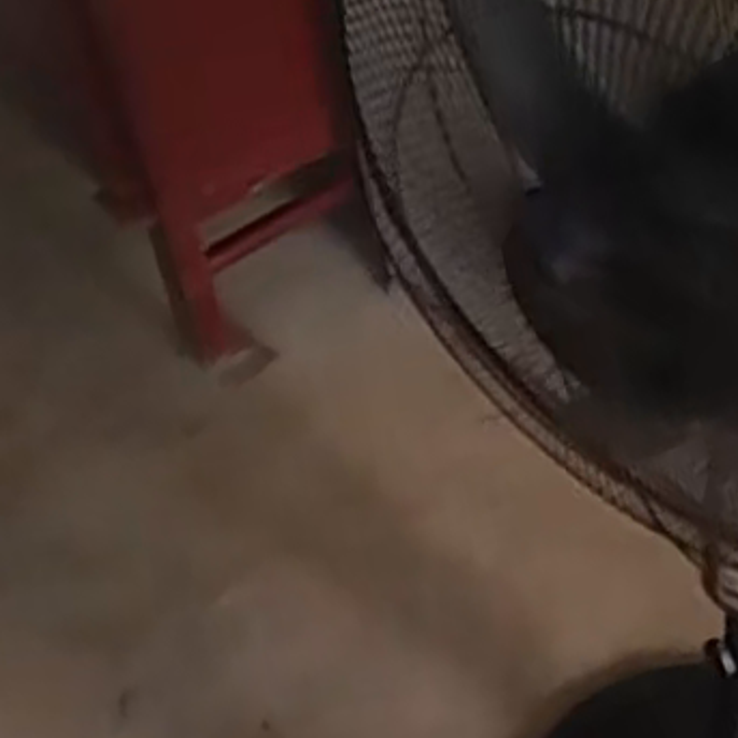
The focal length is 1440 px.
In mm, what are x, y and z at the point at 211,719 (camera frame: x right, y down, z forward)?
(-168, 379, 1578)

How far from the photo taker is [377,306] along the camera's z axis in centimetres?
223.0

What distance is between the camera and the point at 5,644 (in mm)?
1824

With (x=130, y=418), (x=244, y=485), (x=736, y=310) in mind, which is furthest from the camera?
(x=130, y=418)

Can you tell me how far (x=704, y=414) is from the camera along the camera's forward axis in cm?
75.7

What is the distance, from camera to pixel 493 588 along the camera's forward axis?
5.658ft

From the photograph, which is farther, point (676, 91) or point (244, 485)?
point (244, 485)

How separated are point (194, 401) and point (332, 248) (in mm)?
293

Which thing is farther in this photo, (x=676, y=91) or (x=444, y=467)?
(x=444, y=467)

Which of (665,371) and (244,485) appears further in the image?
(244,485)

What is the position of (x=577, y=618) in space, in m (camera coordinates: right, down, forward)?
(0.250, 0.298, 1.705)

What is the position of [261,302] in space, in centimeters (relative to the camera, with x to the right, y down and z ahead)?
(-14.8, -9.3, 202.9)

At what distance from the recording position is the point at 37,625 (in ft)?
5.98

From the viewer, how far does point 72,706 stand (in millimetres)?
1684

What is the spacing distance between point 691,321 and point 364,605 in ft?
3.35

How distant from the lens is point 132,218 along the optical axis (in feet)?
6.04

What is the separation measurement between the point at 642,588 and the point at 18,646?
2.513ft

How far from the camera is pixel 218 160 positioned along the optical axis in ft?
6.01

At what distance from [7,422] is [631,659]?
90.0 cm

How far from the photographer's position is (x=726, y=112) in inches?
29.45

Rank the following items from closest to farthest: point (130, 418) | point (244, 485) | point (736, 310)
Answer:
point (736, 310)
point (244, 485)
point (130, 418)

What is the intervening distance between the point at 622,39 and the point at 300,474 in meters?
1.21

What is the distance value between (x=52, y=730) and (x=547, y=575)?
1.963ft
